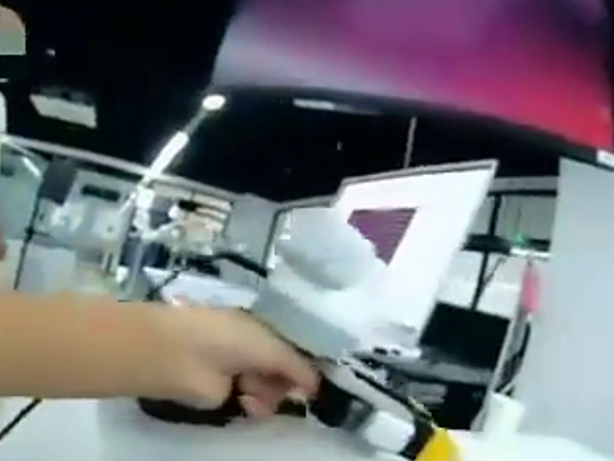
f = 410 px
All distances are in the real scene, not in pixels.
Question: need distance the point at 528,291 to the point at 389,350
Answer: 291.6cm or so.

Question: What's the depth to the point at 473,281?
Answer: 380.0cm from the camera.

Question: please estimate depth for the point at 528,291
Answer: Estimated at 282.4cm.

